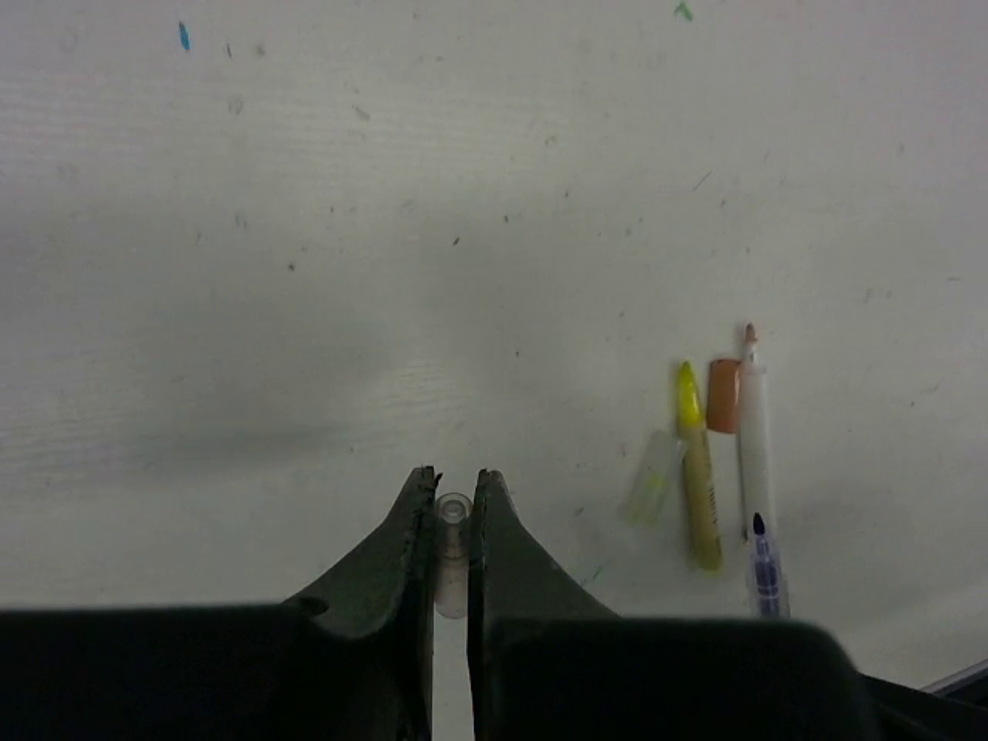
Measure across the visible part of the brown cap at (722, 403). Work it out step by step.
Physical size ≈ 3.1 cm
Endpoints: (721, 431), (725, 358)
Size in pixels = √((725 - 721)² + (431 - 358)²) = 73 px
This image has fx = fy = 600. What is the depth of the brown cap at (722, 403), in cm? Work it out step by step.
Distance from the camera = focal length × physical size / size in pixels = 600 × 3.1 / 73 = 25.5 cm
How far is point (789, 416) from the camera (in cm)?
27.8
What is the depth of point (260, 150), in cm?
16.7
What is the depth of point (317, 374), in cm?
18.9
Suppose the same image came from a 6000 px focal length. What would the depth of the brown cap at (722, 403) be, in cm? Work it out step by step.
Distance from the camera = focal length × physical size / size in pixels = 6000 × 3.1 / 73 = 254.8 cm
